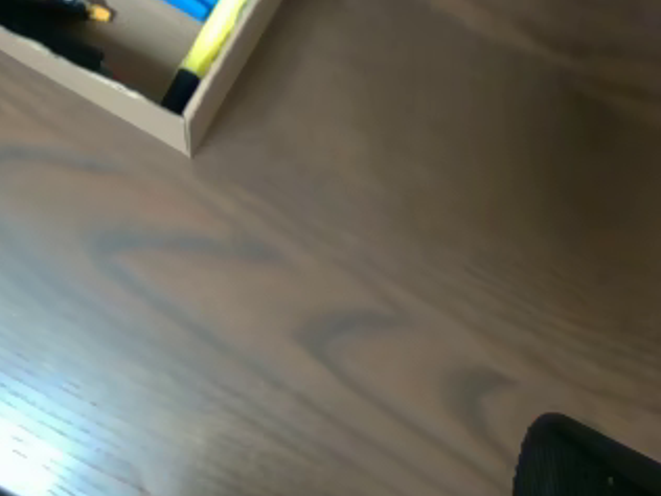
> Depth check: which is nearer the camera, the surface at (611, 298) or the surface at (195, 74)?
The surface at (195, 74).
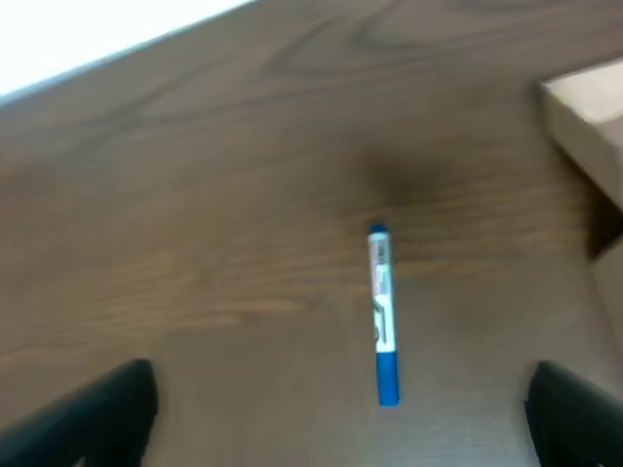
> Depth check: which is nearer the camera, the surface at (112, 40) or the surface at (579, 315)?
The surface at (579, 315).
